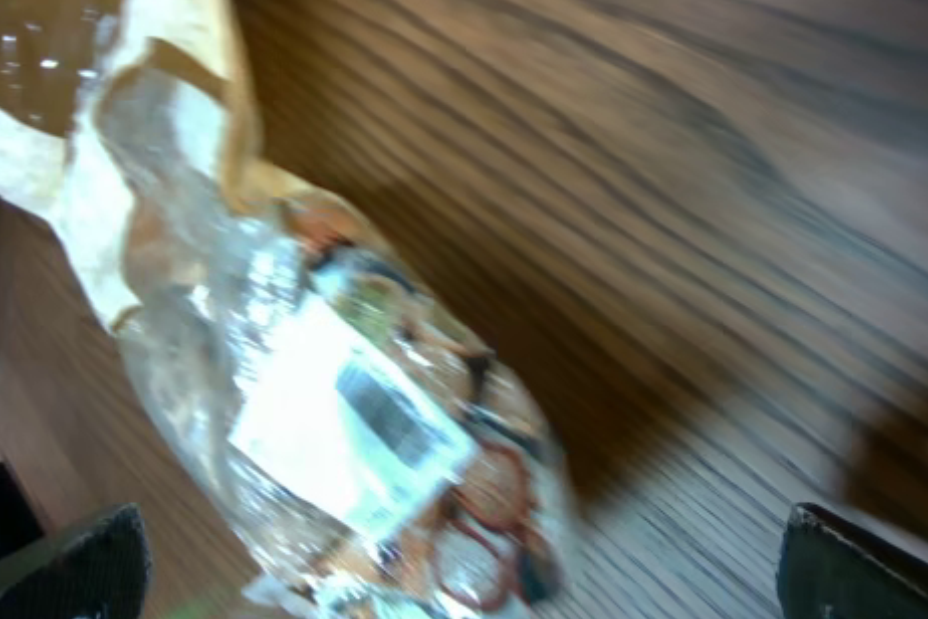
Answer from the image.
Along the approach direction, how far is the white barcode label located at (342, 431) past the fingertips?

0.033 m ahead.

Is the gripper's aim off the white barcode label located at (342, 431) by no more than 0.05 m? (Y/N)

Y

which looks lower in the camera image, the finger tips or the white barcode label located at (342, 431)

In the camera image, the finger tips appear lower than the white barcode label located at (342, 431).

